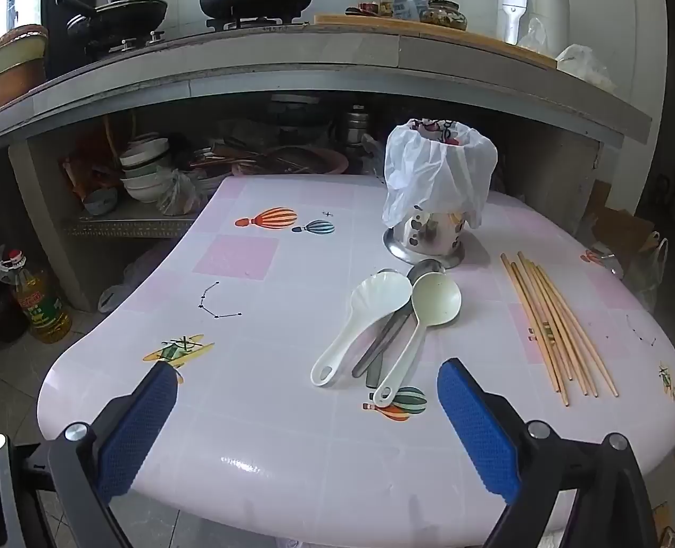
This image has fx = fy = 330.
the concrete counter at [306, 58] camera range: 44 centimeters.
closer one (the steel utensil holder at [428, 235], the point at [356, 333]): The point at [356, 333].
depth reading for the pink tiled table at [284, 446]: 21 centimeters.
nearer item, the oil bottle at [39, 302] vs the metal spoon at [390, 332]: The metal spoon.
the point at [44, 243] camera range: 74 centimeters.
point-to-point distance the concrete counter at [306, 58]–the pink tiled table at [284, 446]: 52 centimeters.
